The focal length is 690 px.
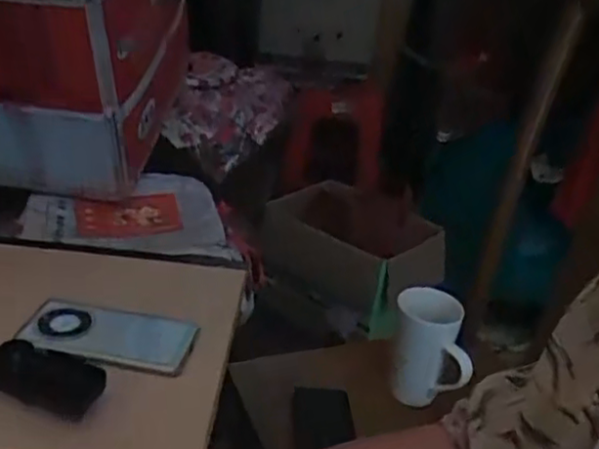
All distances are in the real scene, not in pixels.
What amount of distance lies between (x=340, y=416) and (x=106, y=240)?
56.7 cm

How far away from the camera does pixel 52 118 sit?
3.596 feet

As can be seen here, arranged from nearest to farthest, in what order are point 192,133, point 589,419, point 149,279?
1. point 589,419
2. point 149,279
3. point 192,133

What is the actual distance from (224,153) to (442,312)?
2.503 ft

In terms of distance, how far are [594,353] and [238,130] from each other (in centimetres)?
130.7

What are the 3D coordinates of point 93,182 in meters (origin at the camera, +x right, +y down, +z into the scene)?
(-0.370, -0.076, 1.230)

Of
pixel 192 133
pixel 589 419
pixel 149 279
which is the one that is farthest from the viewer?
pixel 192 133

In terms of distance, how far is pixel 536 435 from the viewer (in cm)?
31.9

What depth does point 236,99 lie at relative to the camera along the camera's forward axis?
1.540 metres

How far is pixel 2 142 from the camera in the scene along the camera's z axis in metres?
1.136

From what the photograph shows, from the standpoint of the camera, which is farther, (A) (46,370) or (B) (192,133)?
(B) (192,133)

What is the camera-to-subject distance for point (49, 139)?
44.58 inches

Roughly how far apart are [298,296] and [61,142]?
2.246 ft

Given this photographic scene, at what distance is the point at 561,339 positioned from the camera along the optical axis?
0.320 m

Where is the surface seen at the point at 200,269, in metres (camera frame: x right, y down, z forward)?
(-0.119, 0.055, 0.832)

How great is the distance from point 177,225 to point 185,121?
11.20 inches

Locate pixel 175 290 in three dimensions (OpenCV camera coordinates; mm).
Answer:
(-149, 79, 826)

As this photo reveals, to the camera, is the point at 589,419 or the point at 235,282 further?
the point at 235,282

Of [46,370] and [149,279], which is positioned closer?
[46,370]

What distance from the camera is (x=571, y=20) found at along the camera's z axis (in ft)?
3.331

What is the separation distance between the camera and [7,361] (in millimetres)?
618

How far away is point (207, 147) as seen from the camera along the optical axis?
1505mm

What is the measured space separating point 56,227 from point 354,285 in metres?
0.746
